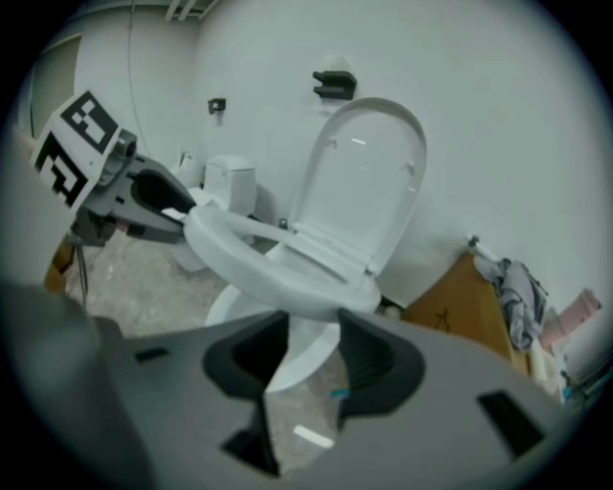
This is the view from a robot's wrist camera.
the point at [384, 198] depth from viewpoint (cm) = 41.0
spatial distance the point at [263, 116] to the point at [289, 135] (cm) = 27.2
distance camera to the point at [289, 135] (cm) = 71.1
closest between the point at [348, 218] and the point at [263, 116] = point at [348, 218]
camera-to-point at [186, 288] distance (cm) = 76.2
